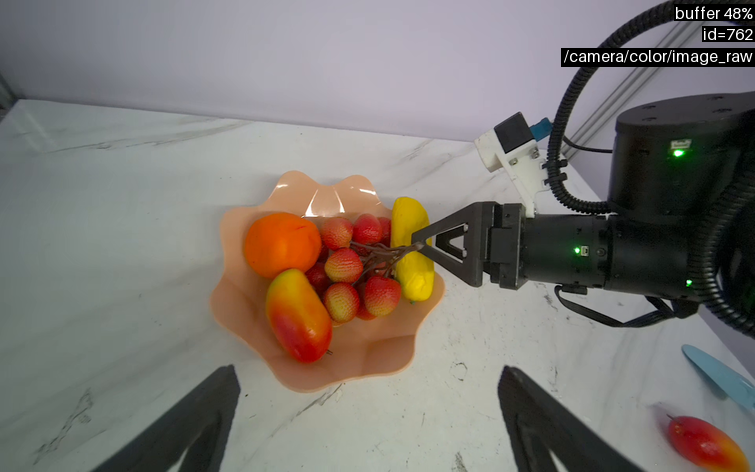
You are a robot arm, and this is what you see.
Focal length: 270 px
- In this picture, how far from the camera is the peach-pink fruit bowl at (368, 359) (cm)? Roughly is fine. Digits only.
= 26
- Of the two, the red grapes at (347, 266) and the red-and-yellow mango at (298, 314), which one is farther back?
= red grapes
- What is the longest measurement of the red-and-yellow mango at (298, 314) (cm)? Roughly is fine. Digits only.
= 8
